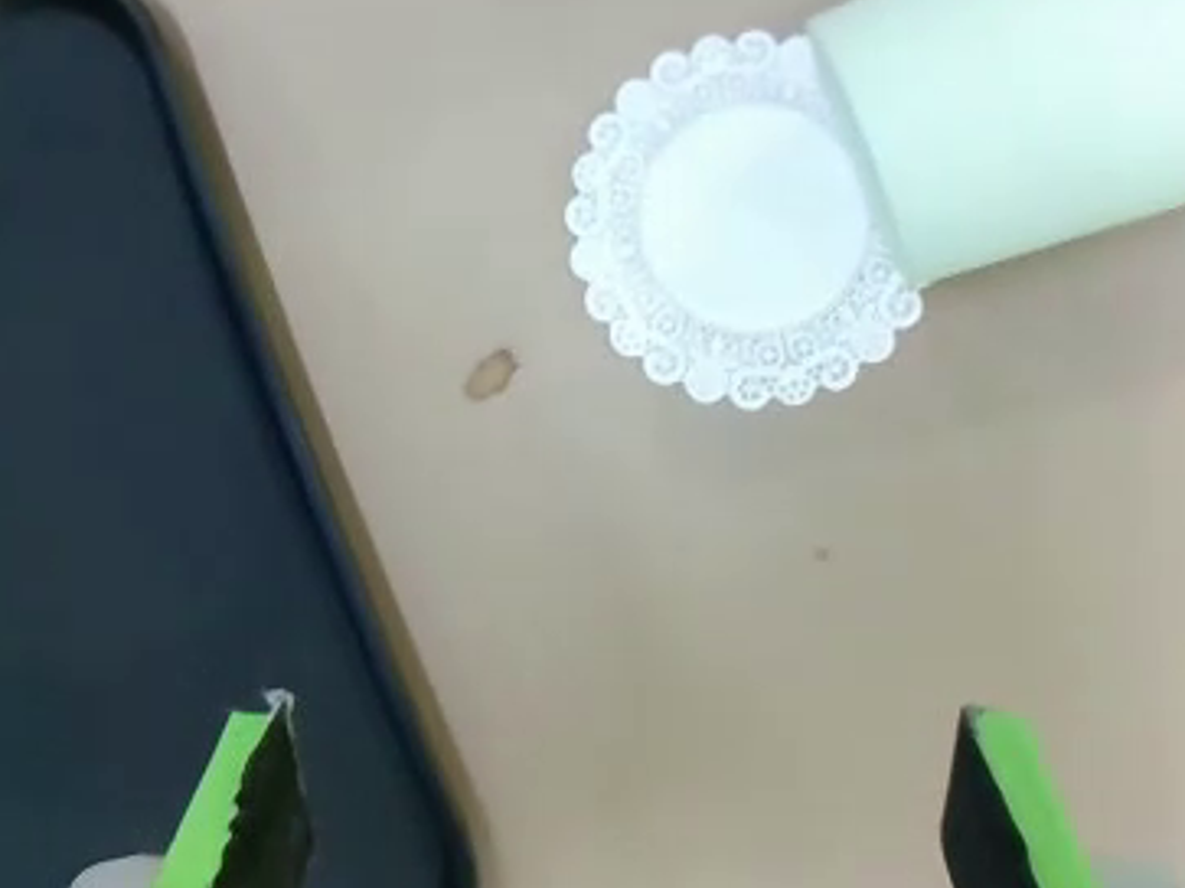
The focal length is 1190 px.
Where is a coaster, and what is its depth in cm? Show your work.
Position in the image: (745, 226)
Edges: (653, 71), (796, 404)
Size in the image = √((796 - 653)² + (404 - 71)²) = 362 px
Real size ≈ 9.4 cm
Distance = focal length × real size / size in the image = 1190 × 9.4 / 362 = 30.9 cm
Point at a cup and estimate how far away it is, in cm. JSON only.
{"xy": [1167, 34], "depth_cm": 21.2}
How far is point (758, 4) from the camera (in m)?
0.294
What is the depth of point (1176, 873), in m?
0.264
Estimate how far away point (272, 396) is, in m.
0.318
